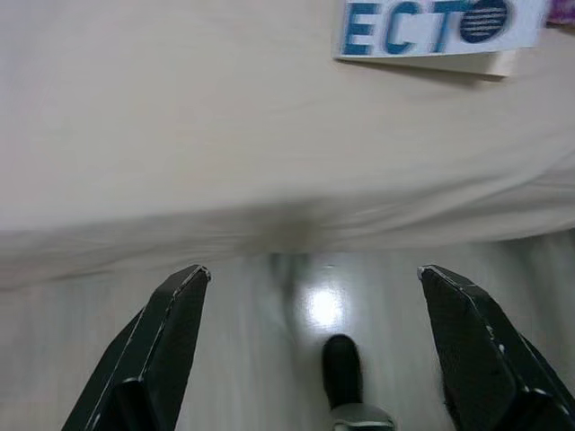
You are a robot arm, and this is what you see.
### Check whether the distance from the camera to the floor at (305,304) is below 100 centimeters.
Yes

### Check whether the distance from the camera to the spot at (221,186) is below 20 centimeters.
No

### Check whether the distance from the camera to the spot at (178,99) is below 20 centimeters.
No

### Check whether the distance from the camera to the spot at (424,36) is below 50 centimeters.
Yes

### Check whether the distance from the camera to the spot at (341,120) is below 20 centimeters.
No

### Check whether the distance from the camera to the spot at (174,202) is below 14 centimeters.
No

